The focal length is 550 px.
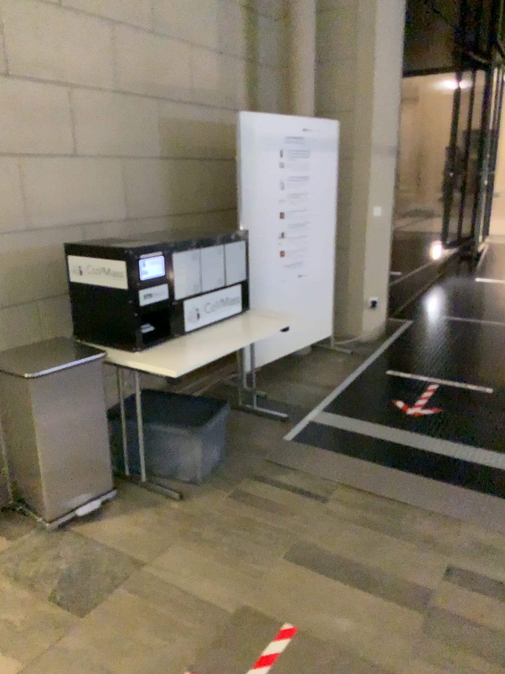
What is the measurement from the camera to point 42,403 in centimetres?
239

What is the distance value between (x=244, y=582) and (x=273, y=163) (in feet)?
9.25

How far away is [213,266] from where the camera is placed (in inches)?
124

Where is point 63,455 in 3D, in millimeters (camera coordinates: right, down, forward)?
(-865, 578, 2521)

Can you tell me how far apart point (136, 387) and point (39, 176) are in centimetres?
130

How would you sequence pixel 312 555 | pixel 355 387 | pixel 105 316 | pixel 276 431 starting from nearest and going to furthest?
pixel 312 555 < pixel 105 316 < pixel 276 431 < pixel 355 387

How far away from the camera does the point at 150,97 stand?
3707 mm

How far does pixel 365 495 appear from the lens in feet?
8.96

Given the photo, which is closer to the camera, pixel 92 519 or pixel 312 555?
pixel 312 555

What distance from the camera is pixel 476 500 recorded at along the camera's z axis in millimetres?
2643

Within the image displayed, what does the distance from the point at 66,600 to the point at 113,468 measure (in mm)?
959

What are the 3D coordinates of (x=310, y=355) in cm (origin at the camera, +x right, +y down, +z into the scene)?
(51, 22, 477)

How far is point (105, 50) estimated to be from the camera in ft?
10.9

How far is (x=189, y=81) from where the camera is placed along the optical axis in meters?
4.04

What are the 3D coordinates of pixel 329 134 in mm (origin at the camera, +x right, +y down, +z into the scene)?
(613, -1545, 4344)

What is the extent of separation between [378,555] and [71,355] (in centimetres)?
195

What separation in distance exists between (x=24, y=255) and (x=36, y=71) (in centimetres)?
99

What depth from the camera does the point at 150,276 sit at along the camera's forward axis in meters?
2.70

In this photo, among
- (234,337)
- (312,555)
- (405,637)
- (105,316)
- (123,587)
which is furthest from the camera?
(234,337)

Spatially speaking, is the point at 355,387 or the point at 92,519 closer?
the point at 92,519

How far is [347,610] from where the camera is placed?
2000 mm

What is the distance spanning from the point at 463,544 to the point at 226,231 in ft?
9.88

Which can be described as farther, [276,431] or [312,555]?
[276,431]
